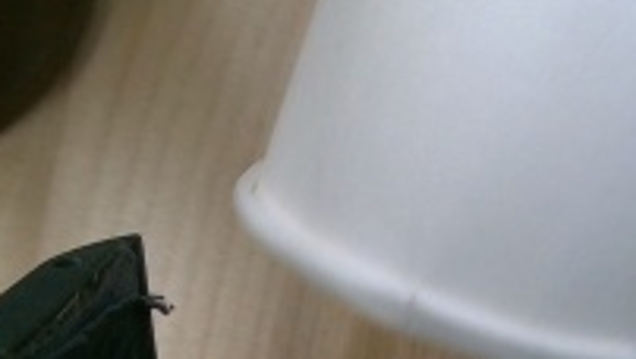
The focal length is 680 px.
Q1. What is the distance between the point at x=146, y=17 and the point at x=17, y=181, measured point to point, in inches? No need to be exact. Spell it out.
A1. two inches

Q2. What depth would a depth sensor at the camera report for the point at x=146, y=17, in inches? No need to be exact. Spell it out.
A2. eight inches

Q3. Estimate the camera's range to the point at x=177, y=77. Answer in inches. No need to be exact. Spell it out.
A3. seven inches

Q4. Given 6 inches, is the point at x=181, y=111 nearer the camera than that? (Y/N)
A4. N

